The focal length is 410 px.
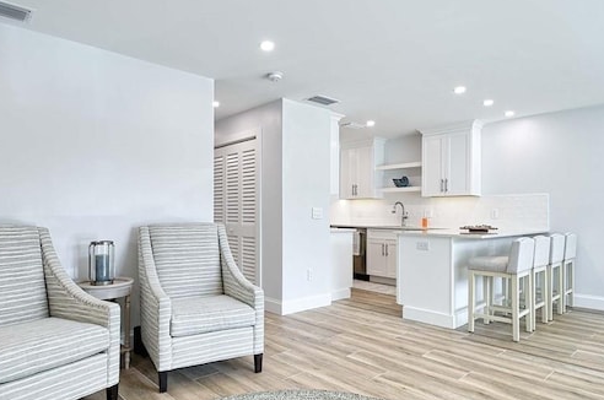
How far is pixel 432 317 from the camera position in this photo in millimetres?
4135

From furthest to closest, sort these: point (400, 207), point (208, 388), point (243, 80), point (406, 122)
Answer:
1. point (400, 207)
2. point (406, 122)
3. point (243, 80)
4. point (208, 388)

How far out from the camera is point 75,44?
3032mm

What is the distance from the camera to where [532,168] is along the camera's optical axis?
5.54m

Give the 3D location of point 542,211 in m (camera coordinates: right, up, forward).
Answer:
(3.06, -0.16, 5.44)

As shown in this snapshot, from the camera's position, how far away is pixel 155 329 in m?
2.52

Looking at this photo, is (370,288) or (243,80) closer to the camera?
(243,80)

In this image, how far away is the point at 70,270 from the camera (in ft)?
9.59

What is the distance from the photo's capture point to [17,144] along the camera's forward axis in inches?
108

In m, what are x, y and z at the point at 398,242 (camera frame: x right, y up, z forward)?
(1.03, -0.46, 4.45)

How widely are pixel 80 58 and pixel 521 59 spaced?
3521 millimetres

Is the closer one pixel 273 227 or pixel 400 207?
pixel 273 227

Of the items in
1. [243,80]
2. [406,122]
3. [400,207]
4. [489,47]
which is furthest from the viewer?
[400,207]

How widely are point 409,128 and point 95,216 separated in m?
4.70

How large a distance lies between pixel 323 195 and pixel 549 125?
3.03 metres

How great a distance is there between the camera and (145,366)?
2.92m

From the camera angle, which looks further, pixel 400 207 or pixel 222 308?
pixel 400 207

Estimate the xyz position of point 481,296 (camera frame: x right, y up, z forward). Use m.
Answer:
(1.93, -1.04, 4.51)

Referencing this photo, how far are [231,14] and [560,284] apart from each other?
4575 mm

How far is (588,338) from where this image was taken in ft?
12.6

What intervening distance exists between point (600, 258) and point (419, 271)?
243 centimetres

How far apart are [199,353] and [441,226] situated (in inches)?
192

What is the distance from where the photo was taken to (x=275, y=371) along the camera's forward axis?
9.35 feet
